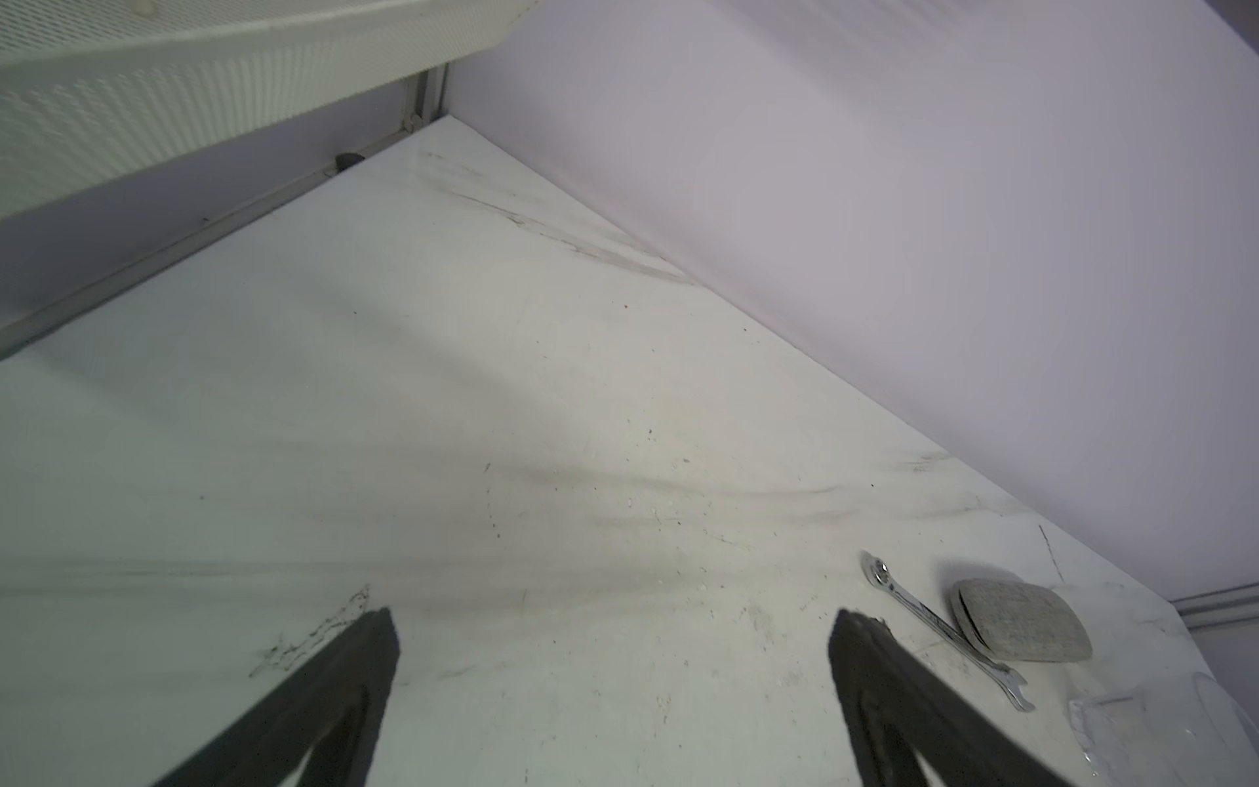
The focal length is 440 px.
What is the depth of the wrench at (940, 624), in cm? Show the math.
Actual span: about 17.0 cm
Edge pixels: (861, 557), (1022, 694)
Span in pixels = sqrt((1022 - 861)^2 + (694 - 557)^2) = 211 px
Depth = focal length * actual span / span in pixels = 440 * 17.0 / 211 = 35.5 cm
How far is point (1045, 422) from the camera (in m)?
0.515
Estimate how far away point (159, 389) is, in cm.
21.4
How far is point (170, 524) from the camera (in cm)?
19.0
